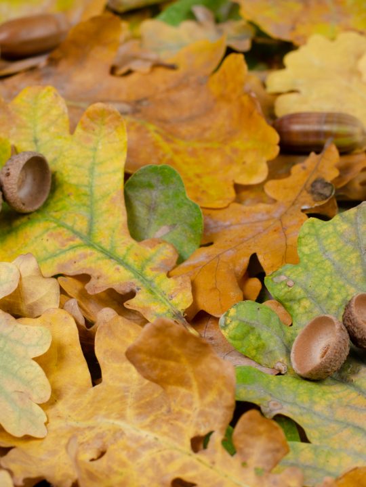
Camera distance of the yellow oak leaf at <255, 233>?
(A) 1.4 inches
(B) 2.7 inches
(C) 5.2 inches
(D) 9.9 inches
Answer: (D) 9.9 inches
If I'm looking through this camera, how far away is the spot at pixel <3, 253>?
(A) 3.3 inches
(B) 9.6 inches
(C) 4.7 inches
(D) 6.8 inches
Answer: (B) 9.6 inches
Please determine how far apart the spot at pixel <15, 335> and the yellow oak leaf at <255, 233> are.
(A) 2.8 inches
(B) 6.1 inches
Answer: (A) 2.8 inches
